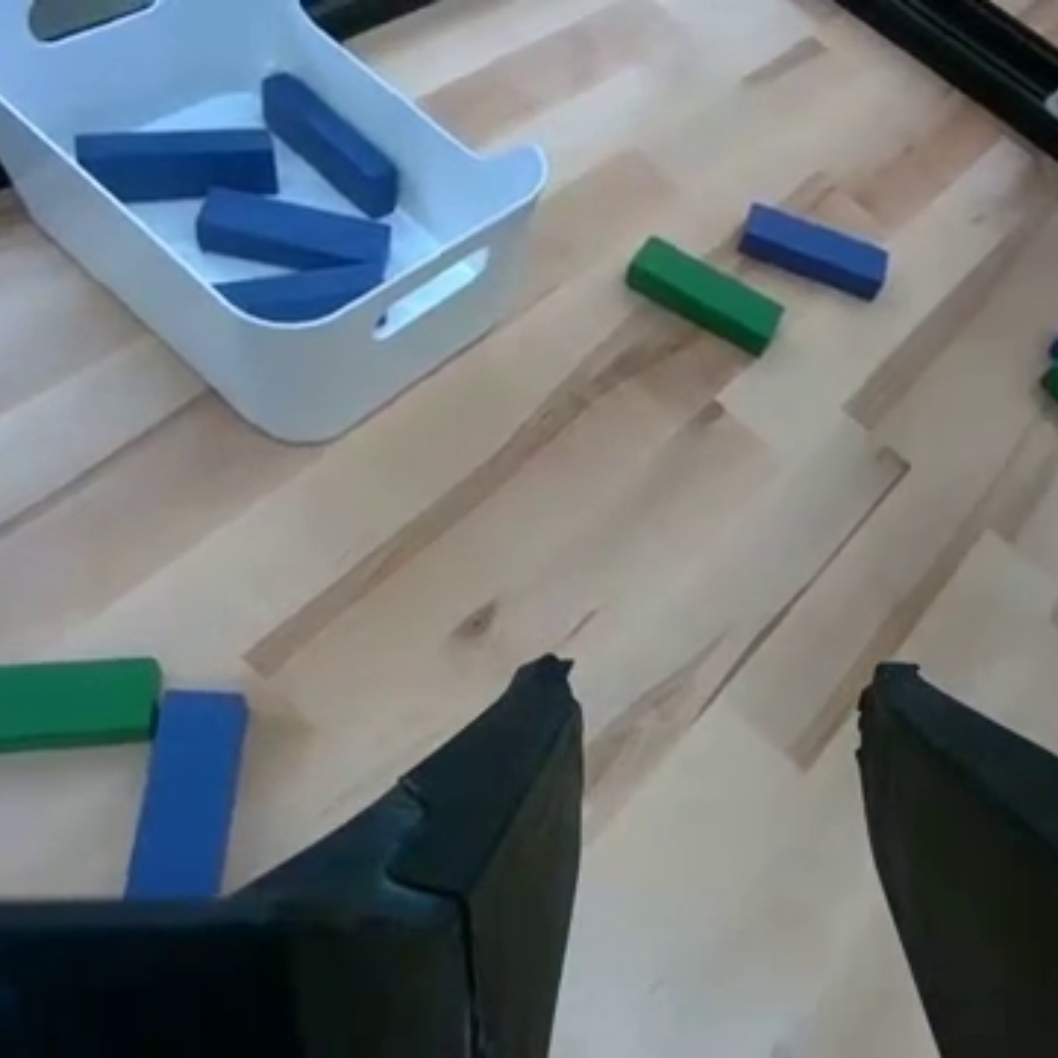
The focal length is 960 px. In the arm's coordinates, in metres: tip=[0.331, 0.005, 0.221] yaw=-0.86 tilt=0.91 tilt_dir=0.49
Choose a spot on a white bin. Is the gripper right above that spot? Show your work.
White bin: at (168, 69)
Going straight down, the gripper lands at: (478, 954)
Gap right in the picture: about -0.168 m
Gap up in the picture: about 0.346 m
Picture right, in the arm's axes = (cos(yaw), sin(yaw)) = (cos(-0.86), sin(-0.86)) = (0.652, -0.758)
Picture up, in the arm's axes = (-sin(yaw), cos(yaw)) = (0.758, 0.652)
Move = gap right * picture right + gap up * picture up = -0.168 * (0.652, -0.758) + 0.346 * (0.758, 0.652) = (0.153, 0.353) m
New position = tip + move = (0.331, 0.005) + (0.153, 0.353) = (0.484, 0.358) m
Distance to move = sqrt(0.153^2 + 0.353^2) = 0.385 m
Lined up (within 0.02 m)? 0.385 >= 0.02, so no
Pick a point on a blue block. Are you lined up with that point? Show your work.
Blue block: at (189, 806)
Going straight down, the gripper lands at: (478, 954)
Gap right in the picture: about -0.092 m
Gap up in the picture: about 0.037 m
Picture right, in the arm's axes = (cos(yaw), sin(yaw)) = (cos(-0.86), sin(-0.86)) = (0.652, -0.758)
Picture up, in the arm's axes = (-sin(yaw), cos(yaw)) = (0.758, 0.652)
Move = gap right * picture right + gap up * picture up = -0.092 * (0.652, -0.758) + 0.037 * (0.758, 0.652) = (-0.032, 0.094) m
New position = tip + move = (0.331, 0.005) + (-0.032, 0.094) = (0.299, 0.099) m
Distance to move = sqrt((-0.032)^2 + 0.094^2) = 0.099 m
Lined up (within 0.02 m)? 0.099 >= 0.02, so no
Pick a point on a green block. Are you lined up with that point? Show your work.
Green block: at (63, 703)
Going straight down, the gripper lands at: (478, 954)
Gap right in the picture: about -0.136 m
Gap up in the picture: about 0.066 m
Picture right, in the arm's axes = (cos(yaw), sin(yaw)) = (cos(-0.86), sin(-0.86)) = (0.652, -0.758)
Picture up, in the arm's axes = (-sin(yaw), cos(yaw)) = (0.758, 0.652)
Move = gap right * picture right + gap up * picture up = -0.136 * (0.652, -0.758) + 0.066 * (0.758, 0.652) = (-0.039, 0.146) m
New position = tip + move = (0.331, 0.005) + (-0.039, 0.146) = (0.292, 0.151) m
Distance to move = sqrt((-0.039)^2 + 0.146^2) = 0.151 m
Lined up (within 0.02 m)? 0.151 >= 0.02, so no
